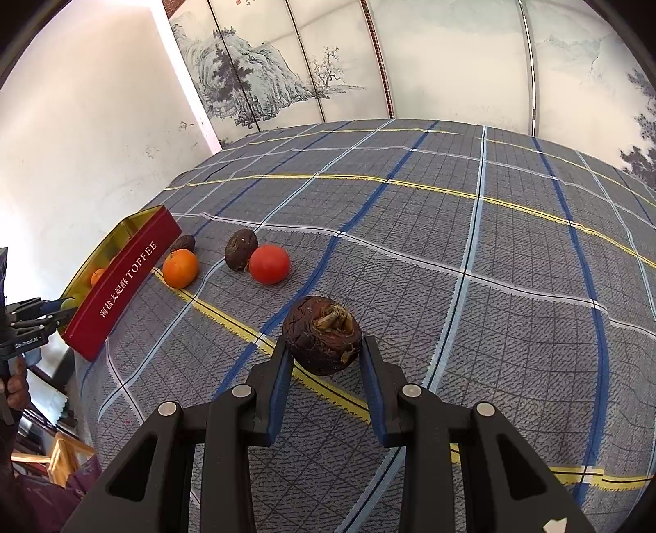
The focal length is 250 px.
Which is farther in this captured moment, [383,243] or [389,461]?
[383,243]

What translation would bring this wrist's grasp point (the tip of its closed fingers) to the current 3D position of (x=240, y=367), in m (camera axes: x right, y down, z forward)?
(-0.056, 0.021, 0.020)

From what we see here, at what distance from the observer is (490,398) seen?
9.7cm

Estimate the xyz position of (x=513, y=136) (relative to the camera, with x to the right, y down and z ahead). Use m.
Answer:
(0.347, -0.262, 0.312)

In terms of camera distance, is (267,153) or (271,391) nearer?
(271,391)

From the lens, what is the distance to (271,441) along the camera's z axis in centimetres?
6.5

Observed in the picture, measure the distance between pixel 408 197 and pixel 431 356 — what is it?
0.167 metres

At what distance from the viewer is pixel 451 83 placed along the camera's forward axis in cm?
52.8

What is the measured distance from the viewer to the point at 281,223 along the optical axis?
0.254 meters

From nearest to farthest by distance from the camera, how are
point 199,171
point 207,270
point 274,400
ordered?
point 274,400 < point 207,270 < point 199,171

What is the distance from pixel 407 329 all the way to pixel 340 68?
1.063 meters

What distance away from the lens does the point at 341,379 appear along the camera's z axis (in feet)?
0.424

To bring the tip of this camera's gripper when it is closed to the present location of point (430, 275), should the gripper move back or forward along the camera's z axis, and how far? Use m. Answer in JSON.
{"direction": "forward", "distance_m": 0.033}

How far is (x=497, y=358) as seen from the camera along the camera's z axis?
0.360 feet

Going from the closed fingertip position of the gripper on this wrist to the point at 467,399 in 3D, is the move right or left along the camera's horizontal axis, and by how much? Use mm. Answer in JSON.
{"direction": "right", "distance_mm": 70}

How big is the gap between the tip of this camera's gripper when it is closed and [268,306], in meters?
0.068

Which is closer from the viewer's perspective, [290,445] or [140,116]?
[290,445]

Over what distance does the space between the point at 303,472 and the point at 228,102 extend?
1.802 m

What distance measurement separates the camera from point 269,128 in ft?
4.251

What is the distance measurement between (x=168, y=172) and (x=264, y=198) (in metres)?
1.693

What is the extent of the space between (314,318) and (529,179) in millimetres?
302

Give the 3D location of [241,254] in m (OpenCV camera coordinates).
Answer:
(-0.072, -0.020, 0.206)

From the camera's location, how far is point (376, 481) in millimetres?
87

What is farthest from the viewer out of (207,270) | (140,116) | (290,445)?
(140,116)

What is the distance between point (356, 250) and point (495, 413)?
0.156m

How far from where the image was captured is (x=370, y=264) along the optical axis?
0.183 m

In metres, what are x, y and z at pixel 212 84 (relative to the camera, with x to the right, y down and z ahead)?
(-0.751, -1.282, 1.169)
